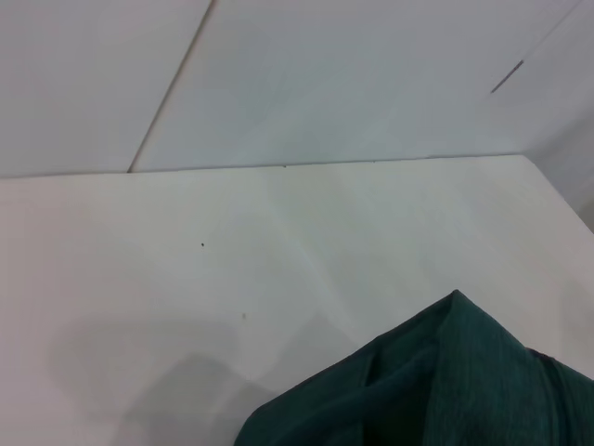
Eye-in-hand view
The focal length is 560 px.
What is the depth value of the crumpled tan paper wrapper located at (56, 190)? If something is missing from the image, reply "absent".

absent

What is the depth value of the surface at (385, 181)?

about 581 millimetres

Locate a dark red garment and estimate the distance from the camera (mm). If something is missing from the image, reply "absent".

absent

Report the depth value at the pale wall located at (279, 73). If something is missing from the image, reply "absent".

about 389 millimetres

